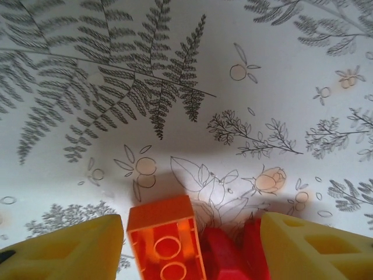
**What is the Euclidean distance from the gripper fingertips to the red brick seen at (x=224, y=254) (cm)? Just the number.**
3.9

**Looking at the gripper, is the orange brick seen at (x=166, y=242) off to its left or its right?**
left

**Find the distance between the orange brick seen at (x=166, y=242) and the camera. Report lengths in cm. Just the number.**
11.1

